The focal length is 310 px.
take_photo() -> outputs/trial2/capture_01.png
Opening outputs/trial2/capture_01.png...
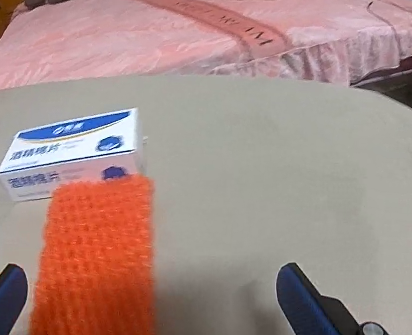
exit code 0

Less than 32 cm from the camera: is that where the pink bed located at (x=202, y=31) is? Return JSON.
{"answer": false}

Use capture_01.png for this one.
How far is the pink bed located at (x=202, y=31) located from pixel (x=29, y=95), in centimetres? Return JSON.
{"answer_cm": 44.9}

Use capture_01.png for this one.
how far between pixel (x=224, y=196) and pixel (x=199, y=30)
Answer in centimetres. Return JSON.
{"answer_cm": 56.9}

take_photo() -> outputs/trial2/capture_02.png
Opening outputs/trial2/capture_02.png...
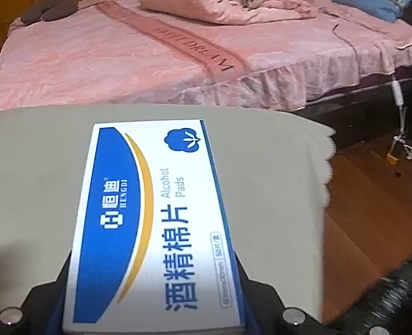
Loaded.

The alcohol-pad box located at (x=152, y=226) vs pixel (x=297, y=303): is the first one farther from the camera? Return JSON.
{"answer": false}

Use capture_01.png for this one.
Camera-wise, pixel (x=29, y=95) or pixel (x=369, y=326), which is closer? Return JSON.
{"answer": "pixel (x=369, y=326)"}

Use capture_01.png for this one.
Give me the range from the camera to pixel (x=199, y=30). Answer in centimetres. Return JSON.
{"answer_cm": 65.7}

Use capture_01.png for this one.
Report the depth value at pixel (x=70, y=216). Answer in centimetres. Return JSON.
{"answer_cm": 17.0}

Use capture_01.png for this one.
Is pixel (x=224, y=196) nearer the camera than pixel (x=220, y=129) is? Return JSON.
{"answer": true}

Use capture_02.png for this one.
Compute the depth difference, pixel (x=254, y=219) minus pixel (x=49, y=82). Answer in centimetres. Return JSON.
{"answer_cm": -41.1}

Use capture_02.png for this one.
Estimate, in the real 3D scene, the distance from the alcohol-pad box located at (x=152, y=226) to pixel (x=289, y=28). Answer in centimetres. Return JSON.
{"answer_cm": 114.9}

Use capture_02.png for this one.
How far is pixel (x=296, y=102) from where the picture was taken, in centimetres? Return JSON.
{"answer_cm": 90.7}

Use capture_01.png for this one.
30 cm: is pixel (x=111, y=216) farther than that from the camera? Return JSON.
{"answer": false}

